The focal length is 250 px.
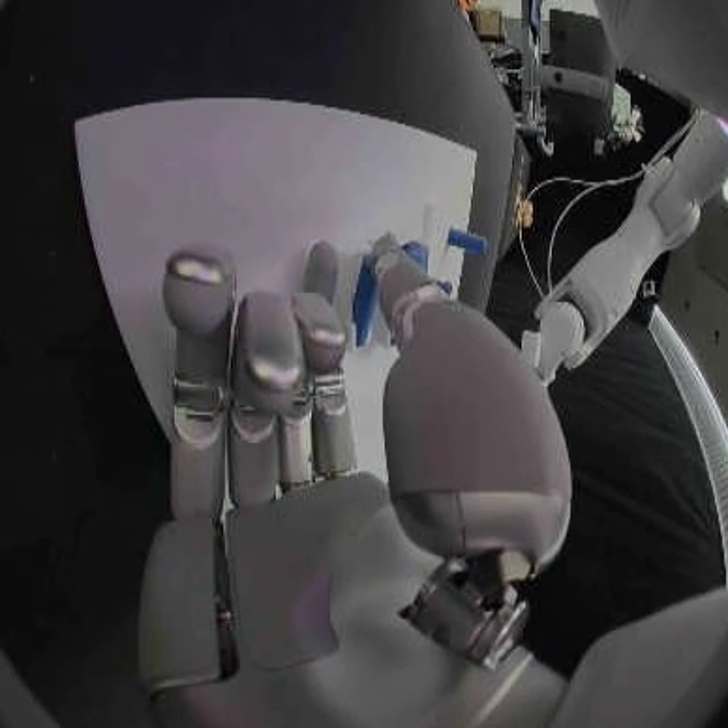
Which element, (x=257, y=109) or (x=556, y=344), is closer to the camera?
(x=257, y=109)

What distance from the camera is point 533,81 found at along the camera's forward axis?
683mm

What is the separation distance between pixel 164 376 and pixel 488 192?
51.8 centimetres

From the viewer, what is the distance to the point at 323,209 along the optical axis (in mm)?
124

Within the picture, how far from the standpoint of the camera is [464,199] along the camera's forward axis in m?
0.291

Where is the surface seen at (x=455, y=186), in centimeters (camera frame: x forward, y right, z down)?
(25.5, 10.8, -16.2)

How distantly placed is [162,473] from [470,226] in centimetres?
42.4

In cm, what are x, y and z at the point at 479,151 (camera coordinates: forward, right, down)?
(29.9, 17.5, -24.7)

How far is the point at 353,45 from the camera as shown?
9.5 centimetres

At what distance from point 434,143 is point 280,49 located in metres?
0.166

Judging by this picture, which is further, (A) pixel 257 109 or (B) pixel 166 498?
(B) pixel 166 498

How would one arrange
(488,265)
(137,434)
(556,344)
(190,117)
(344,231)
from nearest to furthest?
(190,117), (137,434), (344,231), (556,344), (488,265)

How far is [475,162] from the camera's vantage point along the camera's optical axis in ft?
0.983

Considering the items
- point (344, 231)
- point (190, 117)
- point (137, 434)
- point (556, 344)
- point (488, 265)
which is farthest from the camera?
point (488, 265)

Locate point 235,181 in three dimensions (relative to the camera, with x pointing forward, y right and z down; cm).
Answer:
(8.2, -5.1, -5.8)

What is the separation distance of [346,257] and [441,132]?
0.161 m

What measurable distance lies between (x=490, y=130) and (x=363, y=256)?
0.372 meters

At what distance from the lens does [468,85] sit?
215 mm

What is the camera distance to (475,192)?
13.10 inches

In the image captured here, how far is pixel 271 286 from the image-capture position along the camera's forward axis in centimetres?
11.5

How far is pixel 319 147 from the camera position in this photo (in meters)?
0.107

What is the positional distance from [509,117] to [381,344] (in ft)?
1.908
